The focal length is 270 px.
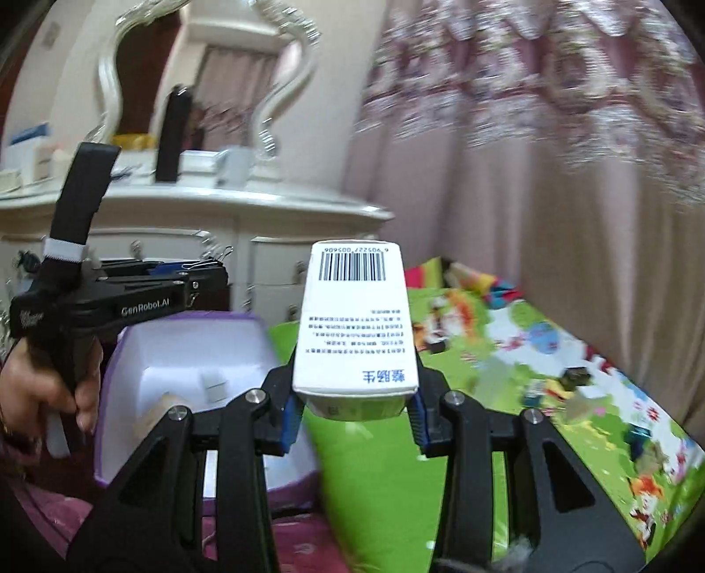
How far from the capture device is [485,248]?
670 millimetres

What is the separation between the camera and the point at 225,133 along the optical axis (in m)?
2.940

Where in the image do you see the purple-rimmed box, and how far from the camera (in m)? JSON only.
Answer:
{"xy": [190, 353], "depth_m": 0.406}

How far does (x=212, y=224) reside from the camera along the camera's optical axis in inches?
18.90

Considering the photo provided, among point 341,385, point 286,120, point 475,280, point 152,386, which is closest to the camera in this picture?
point 341,385

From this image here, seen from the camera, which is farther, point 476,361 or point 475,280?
point 475,280

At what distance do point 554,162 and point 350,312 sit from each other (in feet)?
2.207

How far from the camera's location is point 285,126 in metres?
0.837

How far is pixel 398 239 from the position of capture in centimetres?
81.6

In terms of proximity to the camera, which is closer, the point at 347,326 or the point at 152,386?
the point at 347,326

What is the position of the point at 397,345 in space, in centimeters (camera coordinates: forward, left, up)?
(8.8, -1.4, -2.3)

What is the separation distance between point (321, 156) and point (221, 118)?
297.0 centimetres

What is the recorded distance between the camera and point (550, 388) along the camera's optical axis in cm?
40.4

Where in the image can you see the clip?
[216, 260]

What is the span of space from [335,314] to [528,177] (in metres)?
0.711

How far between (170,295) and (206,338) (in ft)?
1.113

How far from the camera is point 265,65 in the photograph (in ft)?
9.001

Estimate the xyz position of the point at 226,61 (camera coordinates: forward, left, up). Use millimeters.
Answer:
(2474, 1742, 2904)

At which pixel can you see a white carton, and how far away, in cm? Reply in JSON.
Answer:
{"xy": [355, 318], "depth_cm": 9.4}

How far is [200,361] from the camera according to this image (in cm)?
41.9
